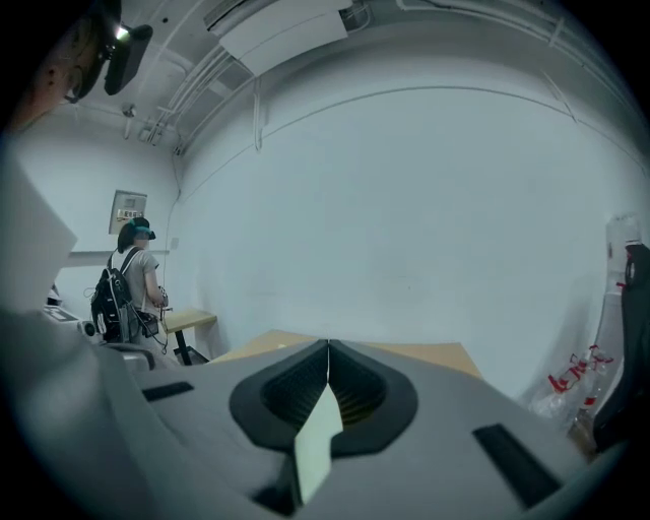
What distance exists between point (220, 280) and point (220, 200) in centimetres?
70.5

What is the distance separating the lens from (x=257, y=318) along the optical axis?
3.214 feet

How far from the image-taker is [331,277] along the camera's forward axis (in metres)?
0.77

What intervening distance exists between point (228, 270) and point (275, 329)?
624 millimetres

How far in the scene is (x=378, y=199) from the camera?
672 millimetres

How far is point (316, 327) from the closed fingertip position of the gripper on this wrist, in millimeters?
761

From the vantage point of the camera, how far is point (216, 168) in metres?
1.19

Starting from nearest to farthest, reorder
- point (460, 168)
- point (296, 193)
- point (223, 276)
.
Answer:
point (460, 168)
point (296, 193)
point (223, 276)

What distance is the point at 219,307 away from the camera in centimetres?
117.5

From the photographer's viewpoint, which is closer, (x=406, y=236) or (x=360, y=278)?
(x=406, y=236)

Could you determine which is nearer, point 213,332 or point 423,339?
point 423,339

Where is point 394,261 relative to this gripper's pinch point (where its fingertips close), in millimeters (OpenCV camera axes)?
(301, -58, 548)

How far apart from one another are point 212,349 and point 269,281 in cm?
126.1

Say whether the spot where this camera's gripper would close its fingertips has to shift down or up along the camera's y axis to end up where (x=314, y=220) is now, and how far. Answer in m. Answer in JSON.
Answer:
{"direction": "up", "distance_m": 0.276}

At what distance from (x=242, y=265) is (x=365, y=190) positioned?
3.099 feet

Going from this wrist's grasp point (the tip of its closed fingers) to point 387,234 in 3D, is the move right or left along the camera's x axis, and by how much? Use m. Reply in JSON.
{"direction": "right", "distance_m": 0.272}

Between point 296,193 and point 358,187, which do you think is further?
point 296,193

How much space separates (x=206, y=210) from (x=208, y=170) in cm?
49.7

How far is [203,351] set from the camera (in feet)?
4.61

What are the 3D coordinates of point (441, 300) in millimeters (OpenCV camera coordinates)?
(493, 164, 577)

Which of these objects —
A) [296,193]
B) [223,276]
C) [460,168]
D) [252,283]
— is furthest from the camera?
[223,276]

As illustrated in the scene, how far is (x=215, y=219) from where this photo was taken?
117.0cm

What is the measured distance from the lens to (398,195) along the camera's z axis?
0.64 m

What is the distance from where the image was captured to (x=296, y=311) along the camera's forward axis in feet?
2.79

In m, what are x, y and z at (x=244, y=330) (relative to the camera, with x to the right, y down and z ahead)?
(-0.653, 0.526, 1.045)

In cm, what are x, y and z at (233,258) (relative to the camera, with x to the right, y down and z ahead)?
(-73.4, -3.2, 106.7)

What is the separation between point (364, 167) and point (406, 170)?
0.21 meters
